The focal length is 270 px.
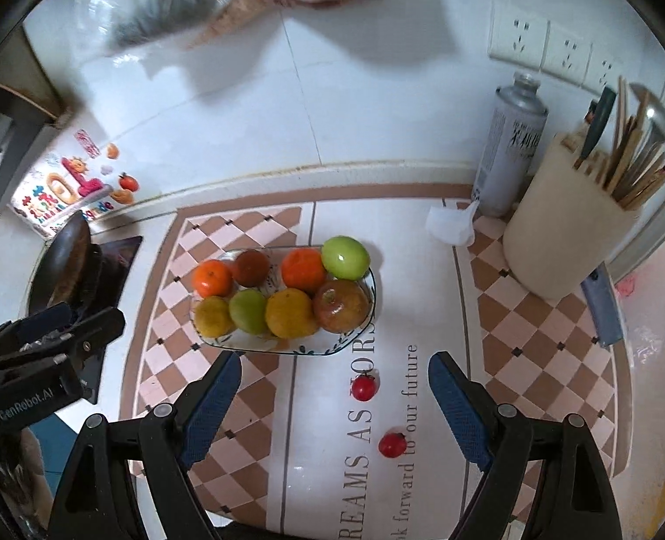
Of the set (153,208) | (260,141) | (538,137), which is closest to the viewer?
(538,137)

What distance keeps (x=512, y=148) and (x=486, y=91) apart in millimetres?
101

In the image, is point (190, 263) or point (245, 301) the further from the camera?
point (190, 263)

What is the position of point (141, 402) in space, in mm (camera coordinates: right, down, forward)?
(-332, 224, 338)

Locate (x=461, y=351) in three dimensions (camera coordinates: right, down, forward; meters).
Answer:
(0.168, 0.106, 0.314)

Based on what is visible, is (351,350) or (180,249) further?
(180,249)

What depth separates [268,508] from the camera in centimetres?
24.3

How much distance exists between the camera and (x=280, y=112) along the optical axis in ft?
1.202

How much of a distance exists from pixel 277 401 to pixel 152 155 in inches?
20.01

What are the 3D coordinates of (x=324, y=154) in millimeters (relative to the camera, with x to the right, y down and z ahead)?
(-14, -202, 443)

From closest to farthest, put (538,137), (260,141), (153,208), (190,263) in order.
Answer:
1. (538,137)
2. (260,141)
3. (190,263)
4. (153,208)

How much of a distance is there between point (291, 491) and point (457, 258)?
1.328 feet

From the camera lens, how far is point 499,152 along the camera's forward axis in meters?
0.306

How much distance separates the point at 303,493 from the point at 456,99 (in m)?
0.583

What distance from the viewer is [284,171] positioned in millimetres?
476

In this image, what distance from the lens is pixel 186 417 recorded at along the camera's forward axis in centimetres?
6.6

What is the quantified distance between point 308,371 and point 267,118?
0.384 metres

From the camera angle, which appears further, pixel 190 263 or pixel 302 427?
pixel 190 263

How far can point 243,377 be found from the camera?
34.3 cm

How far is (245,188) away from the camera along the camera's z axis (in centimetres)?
50.1

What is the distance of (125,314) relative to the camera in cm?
43.5

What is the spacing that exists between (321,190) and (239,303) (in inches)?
10.64

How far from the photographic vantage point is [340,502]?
240 mm
